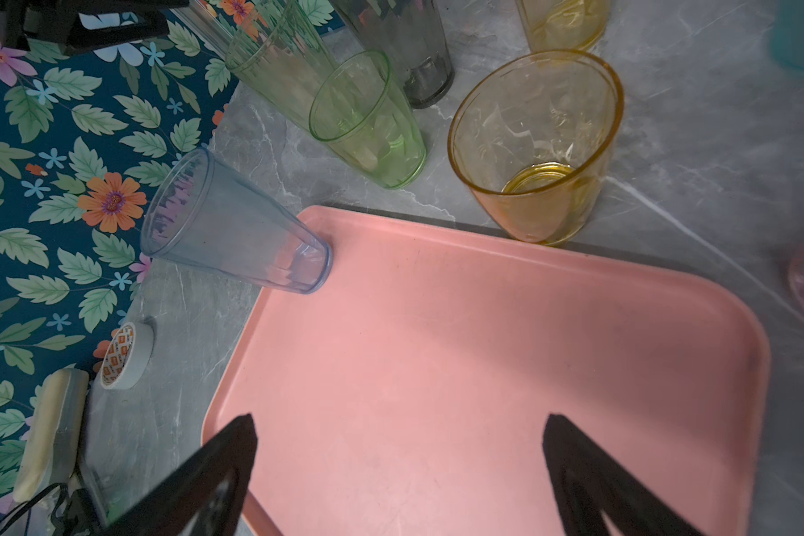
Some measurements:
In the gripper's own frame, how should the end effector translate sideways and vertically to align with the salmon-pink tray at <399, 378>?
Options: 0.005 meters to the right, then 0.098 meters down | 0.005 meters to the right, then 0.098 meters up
0.005 meters to the right, then 0.098 meters down
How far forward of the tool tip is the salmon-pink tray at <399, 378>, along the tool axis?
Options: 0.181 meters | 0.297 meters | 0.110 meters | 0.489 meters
0.110 meters
